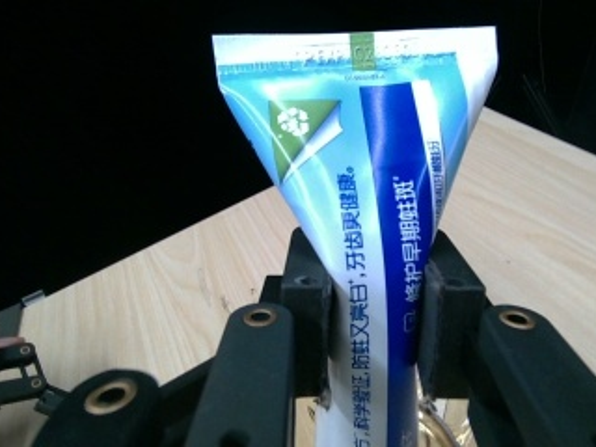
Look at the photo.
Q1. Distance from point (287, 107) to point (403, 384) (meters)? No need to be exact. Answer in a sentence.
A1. The straight-line distance between point (403, 384) and point (287, 107) is 0.06 metres.

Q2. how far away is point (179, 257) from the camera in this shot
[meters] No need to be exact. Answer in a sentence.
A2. Along the camera's viewing axis, point (179, 257) is 0.38 metres out.

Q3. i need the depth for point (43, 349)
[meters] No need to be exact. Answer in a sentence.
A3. Looking through the camera, point (43, 349) is about 0.34 metres away.

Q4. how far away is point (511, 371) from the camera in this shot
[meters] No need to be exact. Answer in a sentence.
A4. In this image, the depth of point (511, 371) is roughly 0.06 metres.

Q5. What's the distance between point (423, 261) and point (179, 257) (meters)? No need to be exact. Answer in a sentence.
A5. A string stretched from point (423, 261) to point (179, 257) would measure 0.32 metres.

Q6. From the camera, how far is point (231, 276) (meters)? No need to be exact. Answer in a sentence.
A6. Point (231, 276) sits 0.34 metres from the camera.

